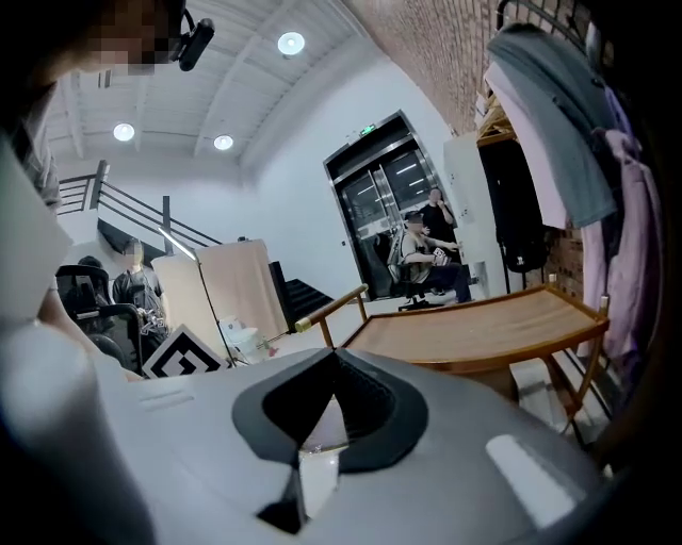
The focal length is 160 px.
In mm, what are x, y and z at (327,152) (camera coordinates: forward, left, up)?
(3044, 226, 2572)

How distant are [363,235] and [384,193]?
93.2 centimetres

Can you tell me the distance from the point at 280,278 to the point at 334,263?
125.1cm

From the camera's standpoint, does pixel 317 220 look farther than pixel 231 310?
Yes

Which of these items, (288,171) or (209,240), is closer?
(209,240)

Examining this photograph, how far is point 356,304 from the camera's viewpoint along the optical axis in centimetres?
335.1

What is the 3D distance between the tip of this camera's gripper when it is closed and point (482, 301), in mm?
548

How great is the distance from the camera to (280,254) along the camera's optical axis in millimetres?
4406

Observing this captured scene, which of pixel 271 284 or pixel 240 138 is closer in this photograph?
pixel 271 284

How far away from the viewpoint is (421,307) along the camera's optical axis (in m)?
1.90

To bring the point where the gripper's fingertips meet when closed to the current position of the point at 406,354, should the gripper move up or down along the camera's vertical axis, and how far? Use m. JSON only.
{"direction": "down", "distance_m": 0.142}

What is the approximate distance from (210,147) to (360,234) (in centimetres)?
547.8

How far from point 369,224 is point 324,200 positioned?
43.91 inches

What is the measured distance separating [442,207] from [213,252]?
11.788ft

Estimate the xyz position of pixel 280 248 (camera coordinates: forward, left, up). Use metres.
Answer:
(4.355, 1.607, 0.625)

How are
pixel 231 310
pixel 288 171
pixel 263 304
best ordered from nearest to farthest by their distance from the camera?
1. pixel 231 310
2. pixel 263 304
3. pixel 288 171

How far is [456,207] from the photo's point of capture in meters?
2.04

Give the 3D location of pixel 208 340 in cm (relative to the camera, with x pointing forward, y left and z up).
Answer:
(182.7, 184.9, -99.1)

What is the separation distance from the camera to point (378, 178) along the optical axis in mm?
2819

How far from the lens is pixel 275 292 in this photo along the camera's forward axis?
9.196 ft

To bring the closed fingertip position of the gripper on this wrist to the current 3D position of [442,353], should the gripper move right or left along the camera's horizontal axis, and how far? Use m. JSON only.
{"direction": "right", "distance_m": 0.228}

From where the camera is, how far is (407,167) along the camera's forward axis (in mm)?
2483

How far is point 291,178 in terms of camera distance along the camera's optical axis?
3707mm

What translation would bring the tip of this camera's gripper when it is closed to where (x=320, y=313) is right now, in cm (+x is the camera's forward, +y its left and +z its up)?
(32.5, 4.2, -6.4)

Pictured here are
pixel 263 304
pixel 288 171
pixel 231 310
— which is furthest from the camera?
pixel 288 171

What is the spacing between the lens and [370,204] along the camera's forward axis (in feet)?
9.97

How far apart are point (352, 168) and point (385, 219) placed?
3.995 feet
